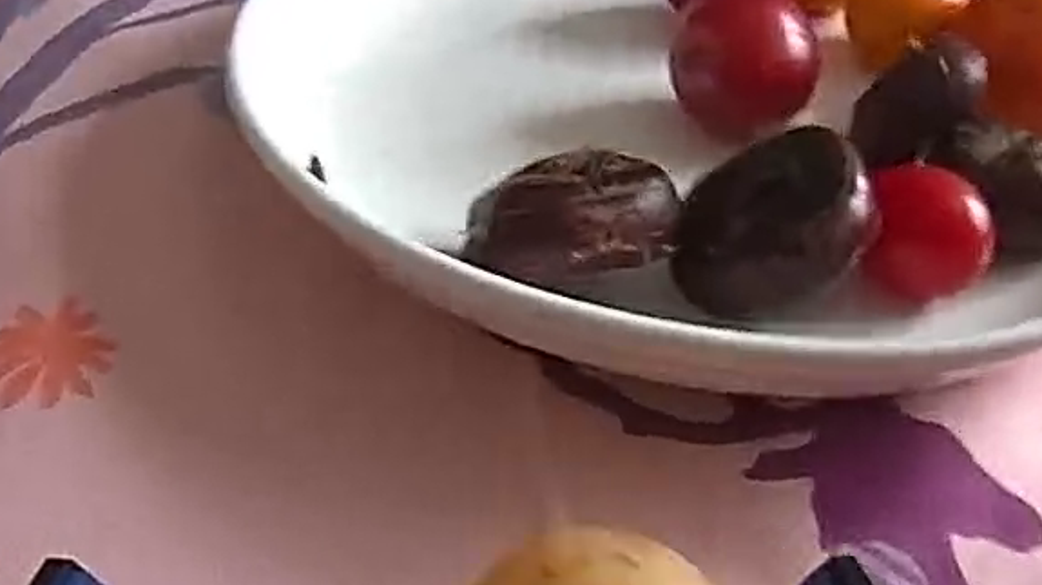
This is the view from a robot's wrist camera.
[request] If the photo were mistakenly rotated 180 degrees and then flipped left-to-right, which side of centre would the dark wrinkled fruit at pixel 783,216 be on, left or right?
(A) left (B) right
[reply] B
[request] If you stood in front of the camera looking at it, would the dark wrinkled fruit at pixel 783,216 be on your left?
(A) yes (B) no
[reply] A
